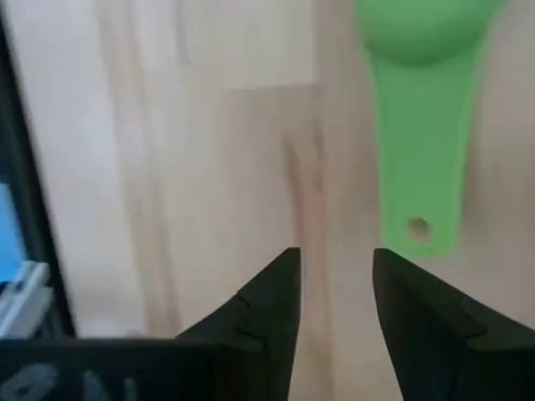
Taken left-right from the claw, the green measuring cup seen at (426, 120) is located 1.2 in to the right.
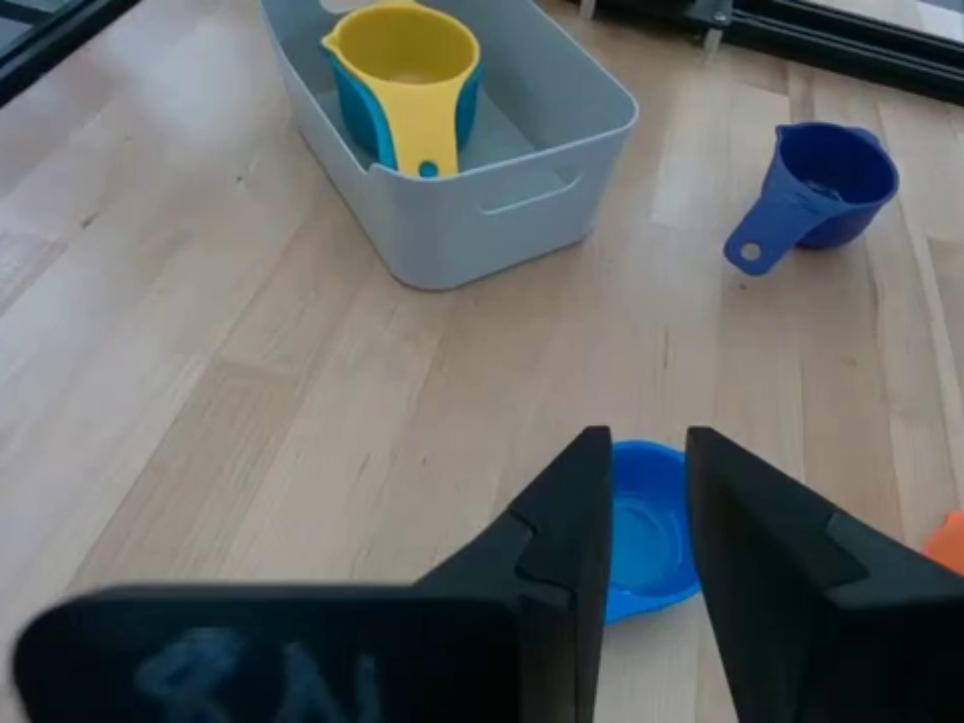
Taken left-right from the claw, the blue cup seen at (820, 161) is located 5.8 in to the right.
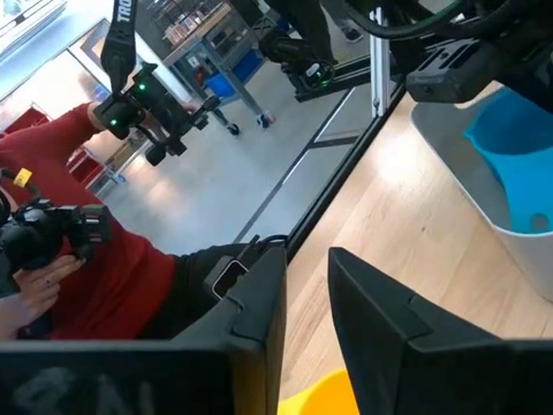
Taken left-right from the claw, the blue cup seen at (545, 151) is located 6.6 in to the right.
